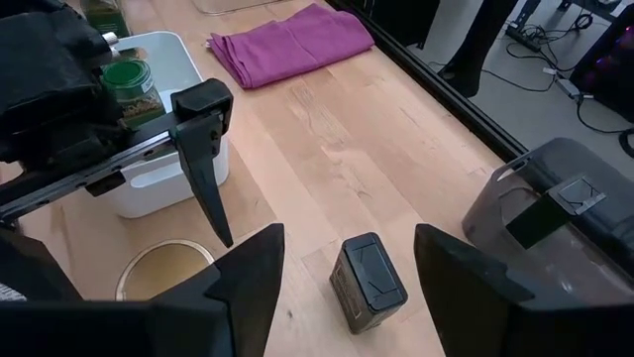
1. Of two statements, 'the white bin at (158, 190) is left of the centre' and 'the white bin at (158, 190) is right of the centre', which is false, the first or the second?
the second
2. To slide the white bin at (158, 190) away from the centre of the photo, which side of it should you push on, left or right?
right
